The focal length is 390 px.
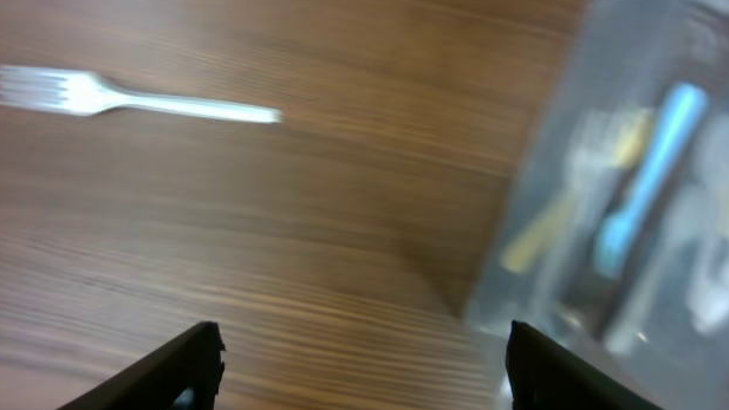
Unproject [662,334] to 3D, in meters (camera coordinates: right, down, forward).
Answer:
(0.272, 0.119, 0.344)

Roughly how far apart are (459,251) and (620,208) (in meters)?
0.14

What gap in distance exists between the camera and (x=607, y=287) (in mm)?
328

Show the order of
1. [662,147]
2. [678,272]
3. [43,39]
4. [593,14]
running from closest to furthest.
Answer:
[43,39] → [593,14] → [662,147] → [678,272]

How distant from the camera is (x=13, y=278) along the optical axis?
0.28 metres

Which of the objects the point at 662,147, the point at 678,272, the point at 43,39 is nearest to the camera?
the point at 43,39

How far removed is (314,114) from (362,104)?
0.113ft

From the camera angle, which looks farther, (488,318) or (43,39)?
(488,318)

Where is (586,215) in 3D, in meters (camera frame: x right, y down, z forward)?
(0.182, 0.009, 0.312)

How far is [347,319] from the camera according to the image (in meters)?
0.31

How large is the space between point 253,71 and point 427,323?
0.778ft

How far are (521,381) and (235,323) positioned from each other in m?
0.26

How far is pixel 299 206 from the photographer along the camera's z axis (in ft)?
0.95

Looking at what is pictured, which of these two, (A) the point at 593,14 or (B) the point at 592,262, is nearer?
(A) the point at 593,14

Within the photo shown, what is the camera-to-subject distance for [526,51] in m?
0.28

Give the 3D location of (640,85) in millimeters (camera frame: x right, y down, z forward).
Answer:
(213, -92, 292)

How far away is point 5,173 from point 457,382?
38.2cm

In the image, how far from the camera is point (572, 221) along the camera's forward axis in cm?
31.2

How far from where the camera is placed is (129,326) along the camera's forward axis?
29.6cm

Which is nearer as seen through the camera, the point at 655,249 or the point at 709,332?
the point at 655,249

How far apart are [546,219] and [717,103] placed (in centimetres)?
16.1

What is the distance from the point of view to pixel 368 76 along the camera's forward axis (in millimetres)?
273

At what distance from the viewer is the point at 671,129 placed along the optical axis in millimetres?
301
